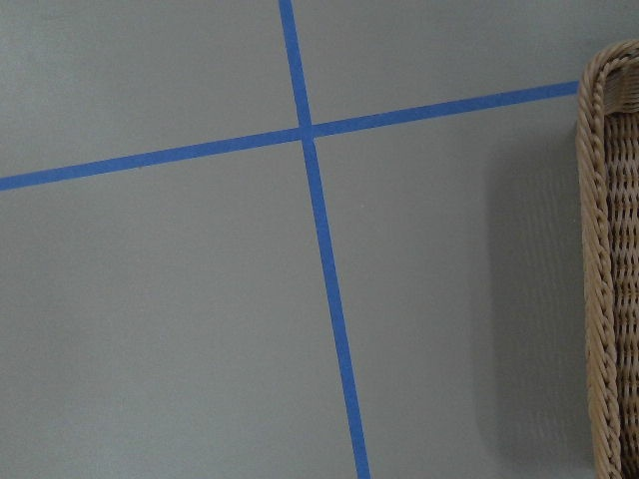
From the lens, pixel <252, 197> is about 363 mm away.
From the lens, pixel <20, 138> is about 364 mm away.
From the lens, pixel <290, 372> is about 365 mm away.
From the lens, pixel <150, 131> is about 363 mm away.
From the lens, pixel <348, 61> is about 360 mm away.
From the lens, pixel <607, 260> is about 293 mm away.
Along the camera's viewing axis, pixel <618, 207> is 345 mm out.
